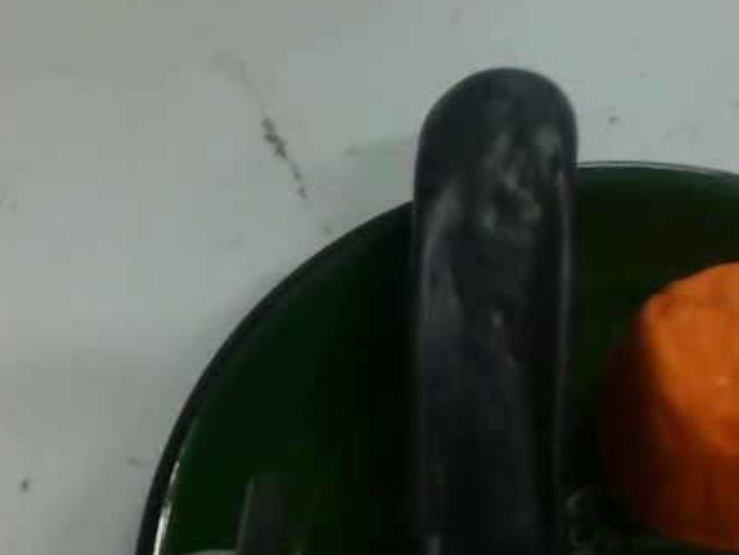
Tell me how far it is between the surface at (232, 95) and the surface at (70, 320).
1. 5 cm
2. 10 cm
2. 10 cm
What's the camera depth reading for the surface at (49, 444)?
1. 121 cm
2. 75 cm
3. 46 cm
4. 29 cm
4. 29 cm
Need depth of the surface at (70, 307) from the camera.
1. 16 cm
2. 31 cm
2. 31 cm
